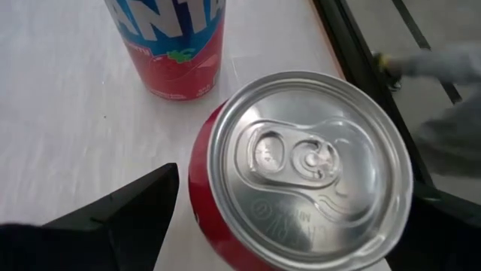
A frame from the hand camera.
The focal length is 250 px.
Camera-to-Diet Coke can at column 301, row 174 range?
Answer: 6.2 cm
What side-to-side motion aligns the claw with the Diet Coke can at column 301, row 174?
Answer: Right 0.6 cm
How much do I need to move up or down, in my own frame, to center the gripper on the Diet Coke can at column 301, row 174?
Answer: Up 2.5 cm
